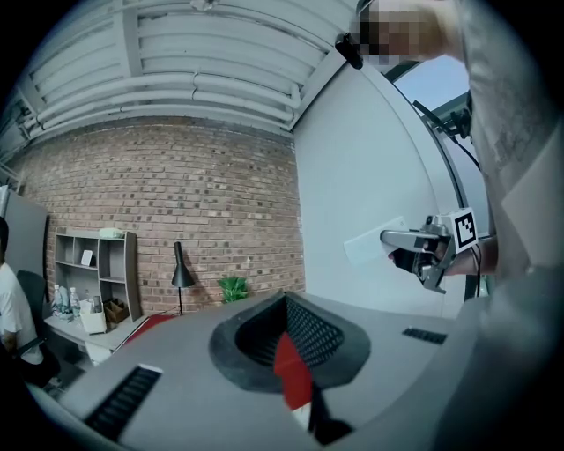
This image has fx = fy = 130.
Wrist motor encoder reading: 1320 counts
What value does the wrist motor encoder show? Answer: The wrist motor encoder shows 1320 counts.
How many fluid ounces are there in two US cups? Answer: 16 fluid ounces
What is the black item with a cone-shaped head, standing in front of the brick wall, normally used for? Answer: It is a lamp, normally used to light up a desk or room.
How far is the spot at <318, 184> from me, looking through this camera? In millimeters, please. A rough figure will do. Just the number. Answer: 1143
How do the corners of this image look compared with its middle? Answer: The corners are dark, while the middle is much brighter.
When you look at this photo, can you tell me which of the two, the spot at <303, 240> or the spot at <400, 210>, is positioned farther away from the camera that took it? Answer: spot at <303, 240>
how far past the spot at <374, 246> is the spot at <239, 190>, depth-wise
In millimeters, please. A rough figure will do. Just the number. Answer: 883
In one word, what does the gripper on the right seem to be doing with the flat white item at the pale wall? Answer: Wiping
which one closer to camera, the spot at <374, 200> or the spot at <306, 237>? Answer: spot at <374, 200>
